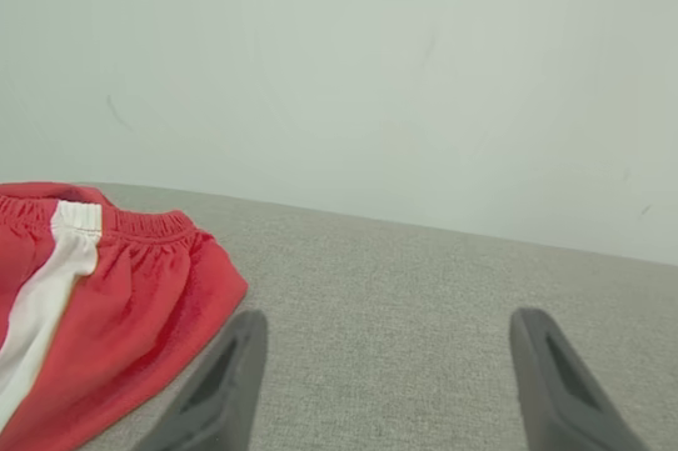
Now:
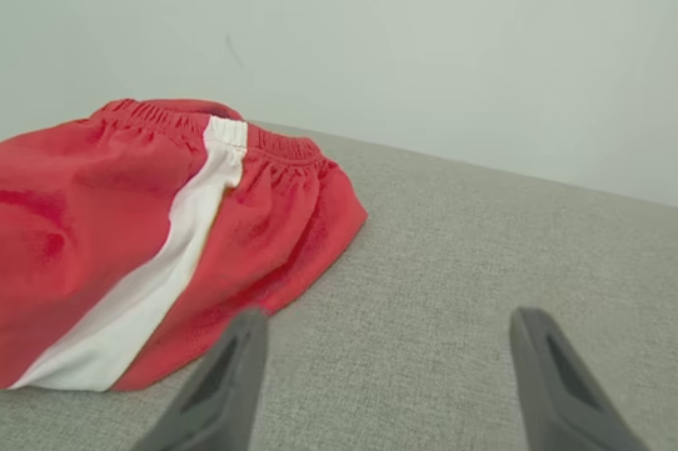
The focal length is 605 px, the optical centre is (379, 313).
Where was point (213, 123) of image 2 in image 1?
[61, 208]
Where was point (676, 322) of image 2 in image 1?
hidden
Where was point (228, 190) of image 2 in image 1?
[81, 279]
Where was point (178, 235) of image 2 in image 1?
[18, 336]
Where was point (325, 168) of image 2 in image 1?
[199, 241]
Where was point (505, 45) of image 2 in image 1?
[391, 100]
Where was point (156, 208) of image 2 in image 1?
out of view
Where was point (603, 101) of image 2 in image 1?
[489, 150]
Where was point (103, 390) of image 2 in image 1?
out of view
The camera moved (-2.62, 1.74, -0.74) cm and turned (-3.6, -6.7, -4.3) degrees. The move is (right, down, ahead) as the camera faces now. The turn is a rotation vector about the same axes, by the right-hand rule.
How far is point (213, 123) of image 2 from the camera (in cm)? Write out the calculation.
Match in image 1: (61, 208)
Lens distortion: small
With the camera's turn undone = (61, 208) rotated by (3.6, 6.7, 4.3) degrees = (152, 155)
Disparity in x = 152 − 213 = -61 px
Pixels from centre = 152 − 379 = -227 px
Depth = (focal length × move right − pixels from centre × move ahead) / disparity = (605 × (-2.62) − (-227) × (-0.74)) / (-61) = (-1585.1 − 167.98) / (-61) = -1753.08 / (-61) = 28.7 cm
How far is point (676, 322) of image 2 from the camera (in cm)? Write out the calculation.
Match in image 1: hidden, so can't triangulate
Depth by eye ≈ 32.6 cm
